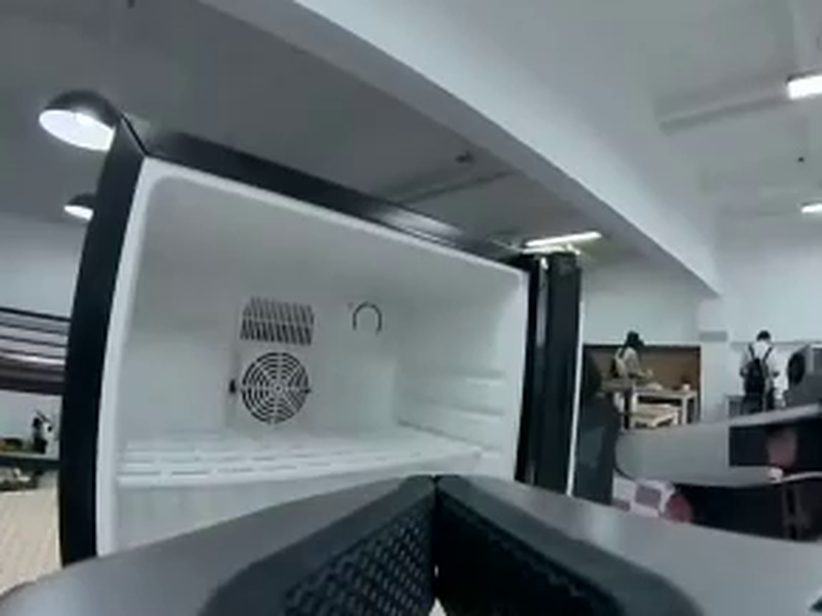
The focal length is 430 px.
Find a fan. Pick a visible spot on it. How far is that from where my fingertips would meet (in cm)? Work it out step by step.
Where the fingertips would meet: at (463, 469), depth ~ 11.0 cm
Fan: at (278, 385), depth ~ 46.1 cm
Forward = object depth - fingertip depth = 46.1 - 11.0 = 35.1 cm
Right of the fingertips ~ -18.5 cm
Down from the fingertips ~ 7.5 cm
Straight-line distance = sqrt(forward**2 + right**2 + down**2) = sqrt(35.1**2 + (-18.5)**2 + 7.5**2) = 40.4 cm
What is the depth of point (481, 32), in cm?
185.4
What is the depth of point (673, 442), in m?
0.181
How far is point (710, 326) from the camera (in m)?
5.240
